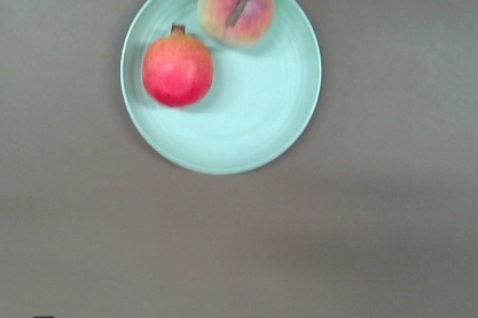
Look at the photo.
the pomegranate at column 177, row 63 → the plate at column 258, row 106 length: 0.12 m
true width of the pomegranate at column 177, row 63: 0.08 m
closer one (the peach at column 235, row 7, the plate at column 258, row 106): the peach
